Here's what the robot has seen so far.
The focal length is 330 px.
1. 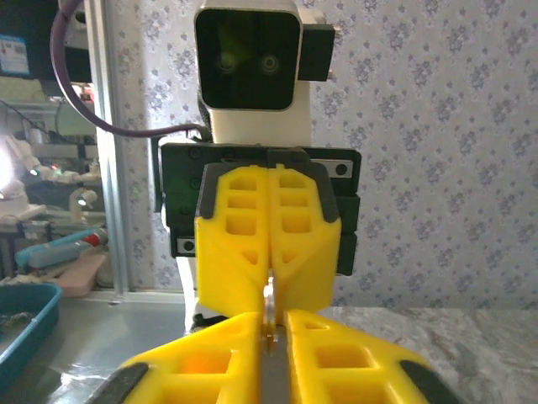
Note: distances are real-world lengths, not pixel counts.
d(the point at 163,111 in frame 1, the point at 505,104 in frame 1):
27.1 inches.
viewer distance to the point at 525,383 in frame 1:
20.4 inches.
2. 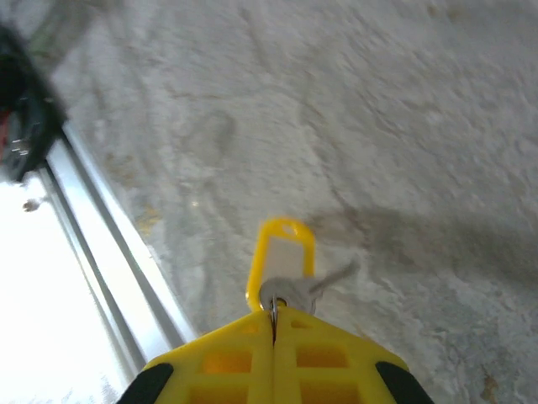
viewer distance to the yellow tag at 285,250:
4.6 inches.
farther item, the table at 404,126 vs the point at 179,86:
The point at 179,86.
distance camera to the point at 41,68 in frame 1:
26.3 inches.
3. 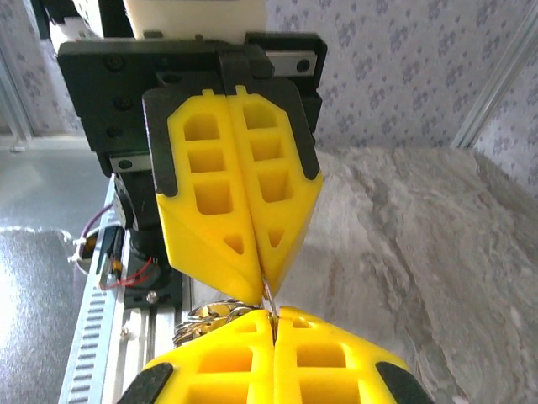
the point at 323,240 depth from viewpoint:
20.7 inches.
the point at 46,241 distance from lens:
17.8 inches.
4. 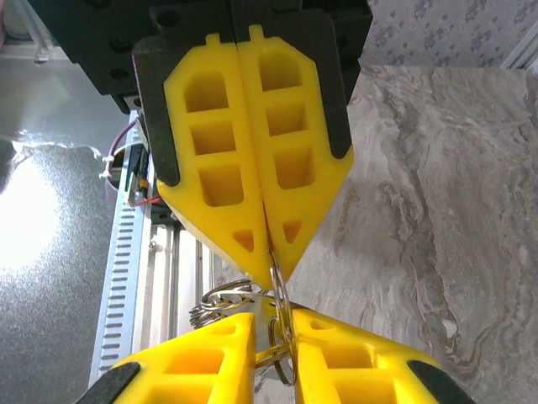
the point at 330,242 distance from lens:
17.9 inches.
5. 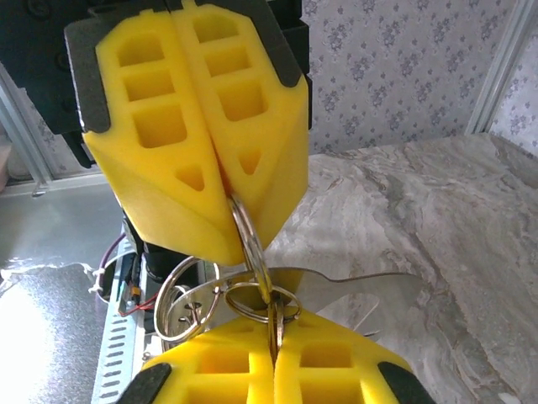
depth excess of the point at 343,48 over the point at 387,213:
3.5 inches.
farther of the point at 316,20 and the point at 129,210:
The point at 316,20.
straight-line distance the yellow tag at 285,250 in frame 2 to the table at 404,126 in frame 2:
2.5 inches.
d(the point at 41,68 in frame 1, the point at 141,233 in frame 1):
15.6 inches.
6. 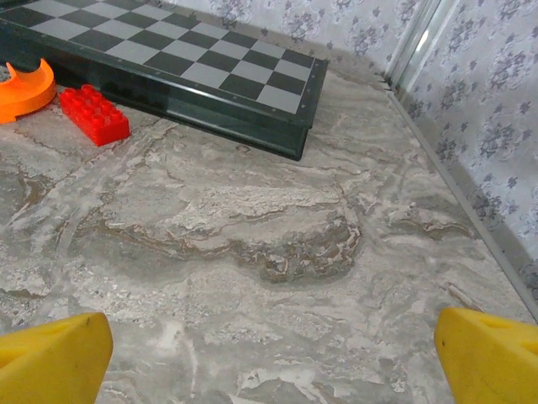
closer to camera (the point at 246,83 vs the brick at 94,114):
The brick at 94,114.
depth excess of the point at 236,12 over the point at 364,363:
12.3 inches.
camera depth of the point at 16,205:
9.0 inches.
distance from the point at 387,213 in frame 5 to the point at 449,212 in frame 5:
4.3 inches.
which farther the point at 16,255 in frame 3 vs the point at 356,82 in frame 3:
The point at 356,82 in frame 3.
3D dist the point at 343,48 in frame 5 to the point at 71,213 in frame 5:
23.7 inches.
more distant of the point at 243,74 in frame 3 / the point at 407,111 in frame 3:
The point at 407,111 in frame 3.
